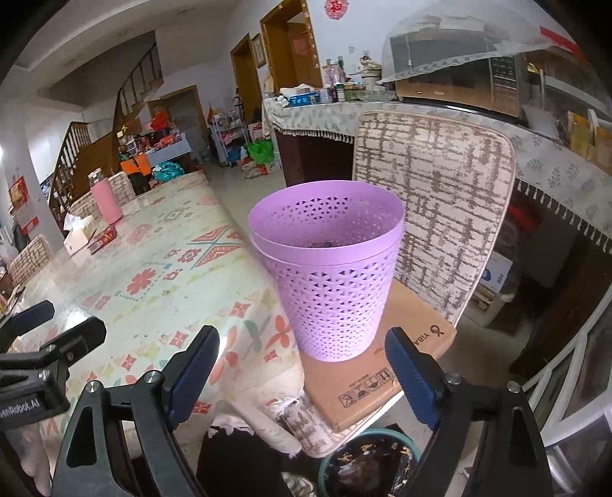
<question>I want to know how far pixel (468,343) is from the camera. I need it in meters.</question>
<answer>Approx. 0.81 m.</answer>
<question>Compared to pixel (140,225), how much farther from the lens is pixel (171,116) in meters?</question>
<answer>Approx. 3.15 m.</answer>
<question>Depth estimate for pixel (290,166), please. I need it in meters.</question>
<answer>Approx. 1.66 m.</answer>
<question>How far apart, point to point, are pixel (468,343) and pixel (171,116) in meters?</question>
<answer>Approx. 5.62 m.</answer>
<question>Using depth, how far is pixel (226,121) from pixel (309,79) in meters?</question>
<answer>Approx. 1.88 m.</answer>
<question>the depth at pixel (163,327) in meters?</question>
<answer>Approx. 0.21 m.</answer>
